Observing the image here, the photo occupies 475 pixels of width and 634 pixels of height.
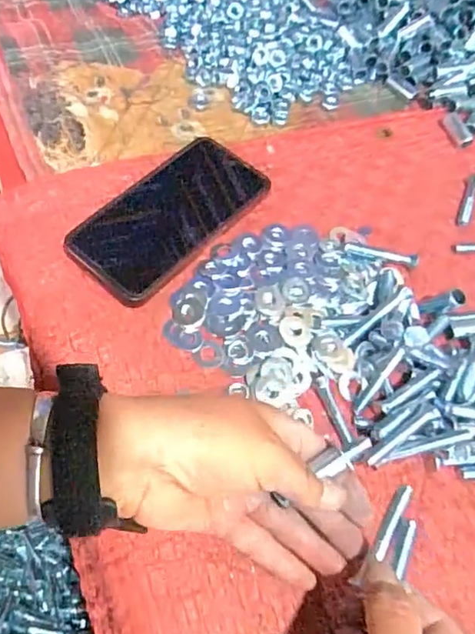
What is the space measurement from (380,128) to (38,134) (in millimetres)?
315

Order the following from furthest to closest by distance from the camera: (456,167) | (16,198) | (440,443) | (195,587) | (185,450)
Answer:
(456,167)
(16,198)
(440,443)
(195,587)
(185,450)

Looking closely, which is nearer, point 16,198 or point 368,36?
point 16,198

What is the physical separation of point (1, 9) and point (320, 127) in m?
0.362

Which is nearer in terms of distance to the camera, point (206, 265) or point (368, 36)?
point (206, 265)

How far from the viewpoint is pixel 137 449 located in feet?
0.790

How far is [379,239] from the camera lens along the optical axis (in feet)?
1.535

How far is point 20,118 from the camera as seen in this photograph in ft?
1.484

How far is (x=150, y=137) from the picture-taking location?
1.551 ft

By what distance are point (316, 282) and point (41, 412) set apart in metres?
0.242

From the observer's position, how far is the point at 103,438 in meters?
0.240

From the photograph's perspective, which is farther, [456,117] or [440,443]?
[456,117]

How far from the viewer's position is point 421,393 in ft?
1.285

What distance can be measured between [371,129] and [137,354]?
0.320 m

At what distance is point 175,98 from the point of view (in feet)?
1.674

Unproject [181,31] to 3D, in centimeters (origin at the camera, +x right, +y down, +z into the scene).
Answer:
(-6.3, -29.1, 54.6)

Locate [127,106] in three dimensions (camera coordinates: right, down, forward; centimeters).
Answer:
(-10.6, -19.5, 48.7)

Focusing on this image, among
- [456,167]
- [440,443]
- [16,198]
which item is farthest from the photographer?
[456,167]

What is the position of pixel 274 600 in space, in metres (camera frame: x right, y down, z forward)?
(0.015, 0.155, 0.313)

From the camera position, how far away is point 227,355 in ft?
1.249

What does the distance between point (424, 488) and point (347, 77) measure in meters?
0.395

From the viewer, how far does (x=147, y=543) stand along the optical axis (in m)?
0.316

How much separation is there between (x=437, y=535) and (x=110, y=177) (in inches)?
13.29
